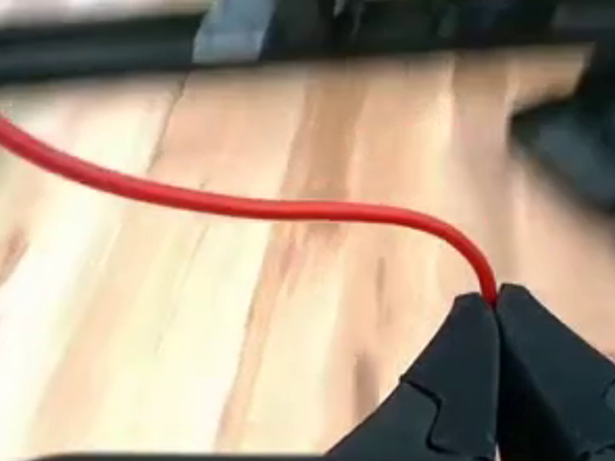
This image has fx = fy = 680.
1. Of the spot at (240, 1) and the spot at (5, 378), which is a longer way from the camera?
The spot at (240, 1) lies farther out.
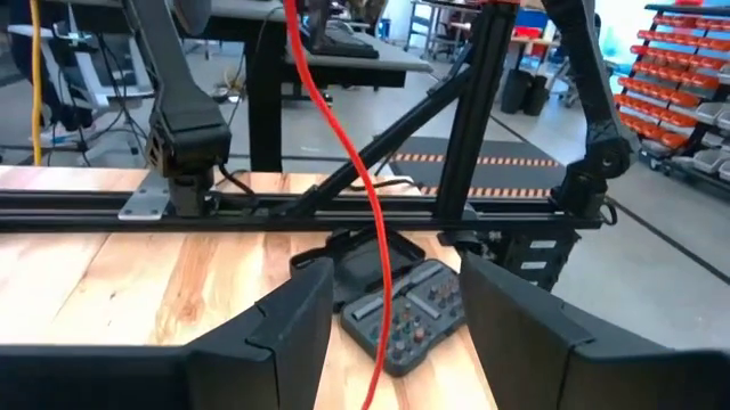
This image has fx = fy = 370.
2. Of the spot at (324, 244) and the spot at (614, 248), which is a longer way from the camera?
The spot at (614, 248) lies farther out.
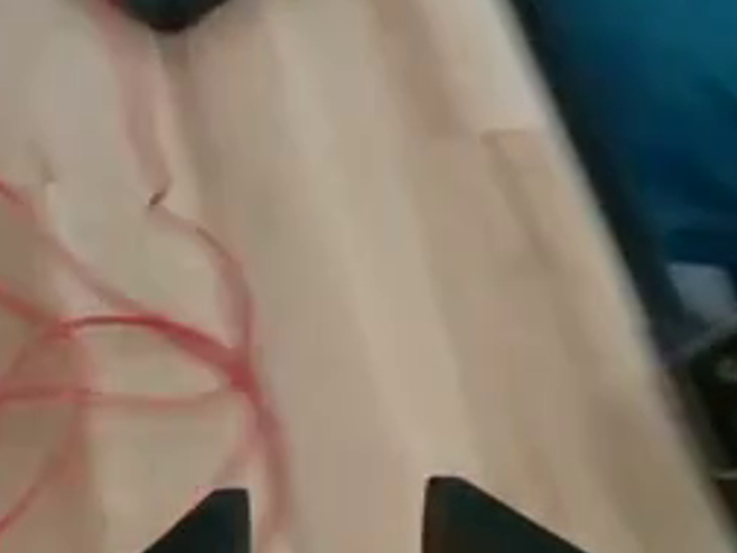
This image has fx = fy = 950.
3. Of the spot at (612, 10) and the spot at (217, 384), which is a longer way from the camera?
The spot at (612, 10) lies farther out.
